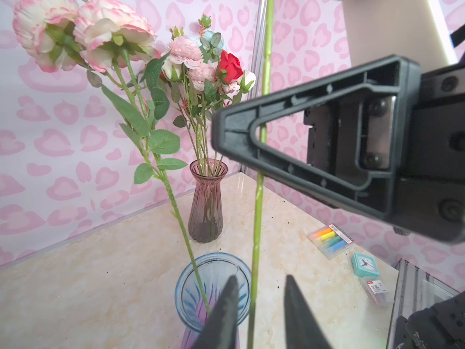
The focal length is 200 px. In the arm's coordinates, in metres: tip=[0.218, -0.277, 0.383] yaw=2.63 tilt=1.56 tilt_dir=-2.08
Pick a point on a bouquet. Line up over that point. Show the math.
Bouquet: at (97, 35)
Going straight down, the gripper lands: below the picture
Gap right in the picture ≈ -0.170 m
Gap up in the picture ≈ 0.164 m
Picture right, in the arm's axes = (cos(yaw), sin(yaw)) = (cos(2.63), sin(2.63)) = (-0.872, 0.490)
Picture up, in the arm's axes = (-sin(yaw), cos(yaw)) = (-0.490, -0.872)
Move = gap right × picture right + gap up × picture up = -0.170 × (-0.872, 0.490) + 0.164 × (-0.490, -0.872) = (0.068, -0.226) m
Goal = tip + move = (0.218, -0.277) + (0.068, -0.226) = (0.286, -0.503) m
Length of the move = √(0.068² + (-0.226)²) = 0.236 m
Lined up before the move (within 0.02 m)? 0.236 ≥ 0.02, so no
